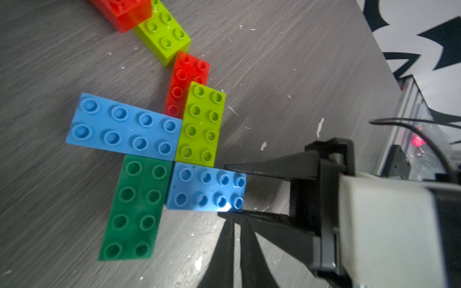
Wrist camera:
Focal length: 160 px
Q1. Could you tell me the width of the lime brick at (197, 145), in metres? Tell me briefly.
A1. That'd be about 0.03 m.

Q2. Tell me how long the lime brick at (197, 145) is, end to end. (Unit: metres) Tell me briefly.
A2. I'd put the lime brick at (197, 145) at 0.06 m.

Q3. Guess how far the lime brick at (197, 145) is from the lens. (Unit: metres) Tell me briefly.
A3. It's 0.13 m away.

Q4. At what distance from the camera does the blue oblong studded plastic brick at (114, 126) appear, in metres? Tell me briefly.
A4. The depth is 0.11 m.

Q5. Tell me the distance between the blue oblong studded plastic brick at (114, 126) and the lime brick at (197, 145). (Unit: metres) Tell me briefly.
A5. It's about 0.06 m.

